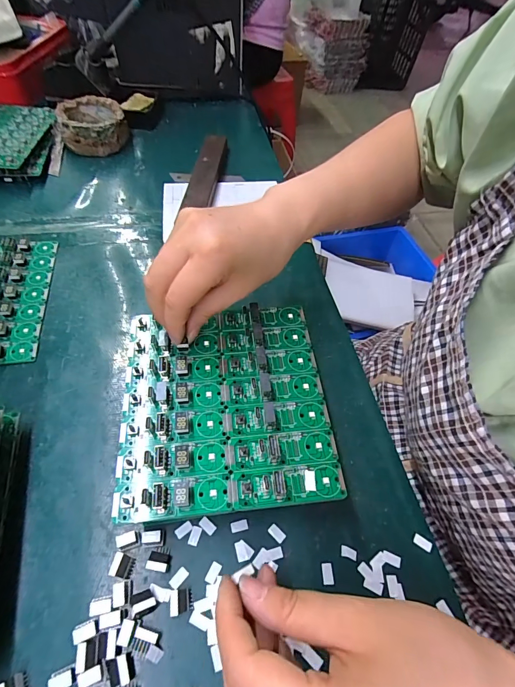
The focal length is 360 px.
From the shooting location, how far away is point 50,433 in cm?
26.7

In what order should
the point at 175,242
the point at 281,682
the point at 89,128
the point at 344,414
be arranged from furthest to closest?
the point at 89,128 → the point at 344,414 → the point at 175,242 → the point at 281,682

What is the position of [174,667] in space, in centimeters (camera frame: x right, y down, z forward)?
(-4.6, 18.0, 19.7)

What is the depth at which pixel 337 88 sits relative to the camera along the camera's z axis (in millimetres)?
2330

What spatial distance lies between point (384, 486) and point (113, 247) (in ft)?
1.12

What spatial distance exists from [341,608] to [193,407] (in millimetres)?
138

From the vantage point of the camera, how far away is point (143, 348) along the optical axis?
265 millimetres

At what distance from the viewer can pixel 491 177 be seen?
20.2 cm

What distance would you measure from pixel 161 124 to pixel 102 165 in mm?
129

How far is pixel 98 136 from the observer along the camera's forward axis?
0.46 meters

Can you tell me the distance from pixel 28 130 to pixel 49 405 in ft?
1.25

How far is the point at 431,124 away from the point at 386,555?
0.30 metres

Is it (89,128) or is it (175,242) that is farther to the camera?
(89,128)

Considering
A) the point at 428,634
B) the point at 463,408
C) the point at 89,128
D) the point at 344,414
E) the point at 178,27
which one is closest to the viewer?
the point at 428,634

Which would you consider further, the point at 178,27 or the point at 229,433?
the point at 178,27

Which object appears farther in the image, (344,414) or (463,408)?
(344,414)

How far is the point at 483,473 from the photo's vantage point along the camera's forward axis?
184mm

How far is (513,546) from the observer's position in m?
0.18

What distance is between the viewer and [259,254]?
233 mm

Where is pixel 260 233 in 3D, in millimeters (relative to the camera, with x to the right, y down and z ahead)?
(2, -72, 232)

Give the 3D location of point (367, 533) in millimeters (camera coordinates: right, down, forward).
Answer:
(74, 128, 240)

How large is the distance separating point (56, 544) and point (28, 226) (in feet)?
1.08

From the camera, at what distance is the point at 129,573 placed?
0.716 ft
